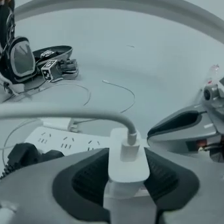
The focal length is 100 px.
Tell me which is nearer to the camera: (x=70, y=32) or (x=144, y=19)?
(x=144, y=19)

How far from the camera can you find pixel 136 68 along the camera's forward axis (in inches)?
36.52

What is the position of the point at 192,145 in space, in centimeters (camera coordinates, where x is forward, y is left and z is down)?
(10.2, -10.4, 4.7)

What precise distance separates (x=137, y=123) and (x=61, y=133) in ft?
0.607

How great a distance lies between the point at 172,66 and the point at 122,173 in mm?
1076

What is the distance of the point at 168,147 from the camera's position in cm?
12.9

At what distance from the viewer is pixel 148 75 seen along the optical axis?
868 mm

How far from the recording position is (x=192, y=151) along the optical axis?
0.348ft

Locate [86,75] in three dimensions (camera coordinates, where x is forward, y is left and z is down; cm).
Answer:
(58.8, 16.1, -22.9)

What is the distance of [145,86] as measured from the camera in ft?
1.785

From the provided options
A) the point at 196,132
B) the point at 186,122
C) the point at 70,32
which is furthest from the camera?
the point at 70,32

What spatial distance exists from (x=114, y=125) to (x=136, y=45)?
0.909 m

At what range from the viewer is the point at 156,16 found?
1.998 ft

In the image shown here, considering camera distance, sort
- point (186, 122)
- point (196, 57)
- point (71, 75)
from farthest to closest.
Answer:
point (196, 57) → point (71, 75) → point (186, 122)

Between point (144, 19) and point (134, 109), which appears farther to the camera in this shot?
point (144, 19)

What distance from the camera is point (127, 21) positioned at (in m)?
0.707

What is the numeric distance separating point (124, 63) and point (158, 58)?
350mm

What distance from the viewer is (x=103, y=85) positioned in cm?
47.4

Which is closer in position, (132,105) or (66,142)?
(66,142)

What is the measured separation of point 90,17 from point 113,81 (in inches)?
33.67

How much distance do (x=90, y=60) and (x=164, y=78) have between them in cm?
82.8

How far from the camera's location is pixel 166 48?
0.743m

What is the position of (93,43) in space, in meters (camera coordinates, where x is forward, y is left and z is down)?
(0.895, 0.213, -0.711)
